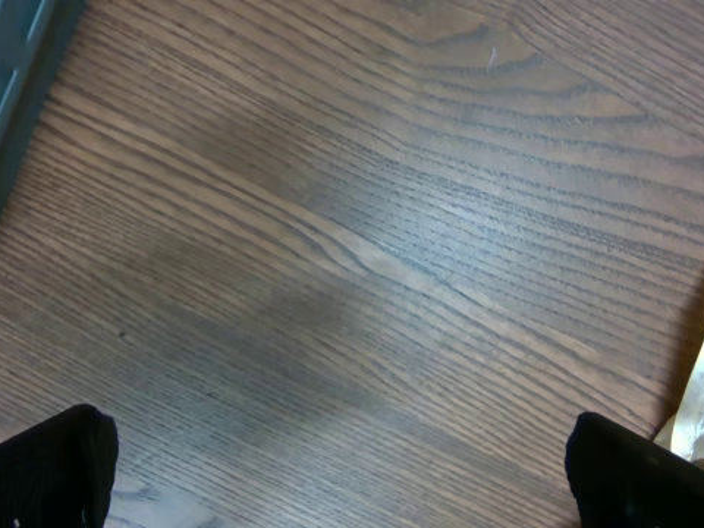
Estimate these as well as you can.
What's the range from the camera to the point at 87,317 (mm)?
232 mm.
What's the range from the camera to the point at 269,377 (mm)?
240 mm.
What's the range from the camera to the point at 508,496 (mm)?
253 mm.
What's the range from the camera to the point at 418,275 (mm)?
242 mm.
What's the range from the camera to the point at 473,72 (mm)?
239 mm.
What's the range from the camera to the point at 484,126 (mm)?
241 mm.
